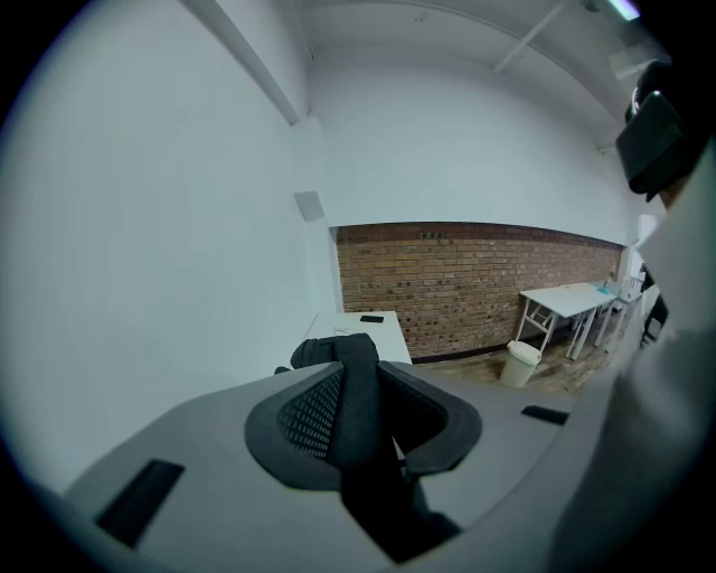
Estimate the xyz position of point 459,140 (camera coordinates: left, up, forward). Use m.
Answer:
(-0.774, 1.070, 0.937)

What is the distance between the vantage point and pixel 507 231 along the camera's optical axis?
1.247 meters

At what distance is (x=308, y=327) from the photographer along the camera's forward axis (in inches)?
41.99

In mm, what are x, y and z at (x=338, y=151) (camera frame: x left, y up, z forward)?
(129, 910, 1007)

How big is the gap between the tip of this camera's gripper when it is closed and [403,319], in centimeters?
151.0

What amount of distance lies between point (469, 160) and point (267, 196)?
4.598 ft

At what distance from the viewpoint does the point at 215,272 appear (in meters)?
0.397

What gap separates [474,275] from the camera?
1383 mm

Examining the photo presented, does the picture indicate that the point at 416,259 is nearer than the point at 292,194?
No

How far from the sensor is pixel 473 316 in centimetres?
149.4

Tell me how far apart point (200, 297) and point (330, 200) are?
3.308ft

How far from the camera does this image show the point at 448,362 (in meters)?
1.621

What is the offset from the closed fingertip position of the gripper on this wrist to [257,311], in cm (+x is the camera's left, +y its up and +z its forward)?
(38.7, -6.2, 48.0)

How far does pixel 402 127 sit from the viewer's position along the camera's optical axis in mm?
935

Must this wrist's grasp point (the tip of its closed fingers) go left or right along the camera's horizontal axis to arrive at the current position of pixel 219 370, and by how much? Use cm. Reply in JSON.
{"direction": "left", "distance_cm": 39.8}

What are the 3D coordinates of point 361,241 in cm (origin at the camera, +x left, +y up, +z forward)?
(-4.1, 33.0, 134.5)

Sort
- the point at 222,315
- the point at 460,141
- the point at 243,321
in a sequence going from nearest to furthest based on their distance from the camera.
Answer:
1. the point at 222,315
2. the point at 243,321
3. the point at 460,141

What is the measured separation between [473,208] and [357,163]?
93.4 centimetres

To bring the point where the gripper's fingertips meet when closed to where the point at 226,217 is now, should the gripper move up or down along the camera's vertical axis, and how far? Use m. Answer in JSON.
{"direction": "up", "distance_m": 0.254}

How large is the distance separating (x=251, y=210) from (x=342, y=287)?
100.1 centimetres

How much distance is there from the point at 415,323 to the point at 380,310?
371 millimetres

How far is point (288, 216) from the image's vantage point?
0.856 meters

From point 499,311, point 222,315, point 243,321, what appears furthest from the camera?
point 499,311

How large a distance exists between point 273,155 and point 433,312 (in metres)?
1.675

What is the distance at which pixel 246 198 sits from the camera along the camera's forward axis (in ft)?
1.711

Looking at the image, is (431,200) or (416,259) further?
(416,259)

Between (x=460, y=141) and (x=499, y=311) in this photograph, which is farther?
(x=499, y=311)
